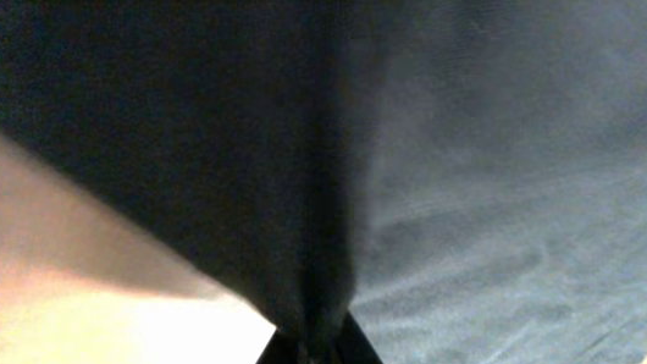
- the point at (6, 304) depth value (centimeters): 7.2
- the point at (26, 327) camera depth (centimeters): 7.6
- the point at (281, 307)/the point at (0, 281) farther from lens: point at (281, 307)
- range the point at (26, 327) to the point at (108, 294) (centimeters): 1.6
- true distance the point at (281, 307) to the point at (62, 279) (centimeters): 4.7
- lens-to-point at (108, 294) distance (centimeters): 7.8
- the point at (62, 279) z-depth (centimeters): 7.3
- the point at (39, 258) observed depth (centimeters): 7.0
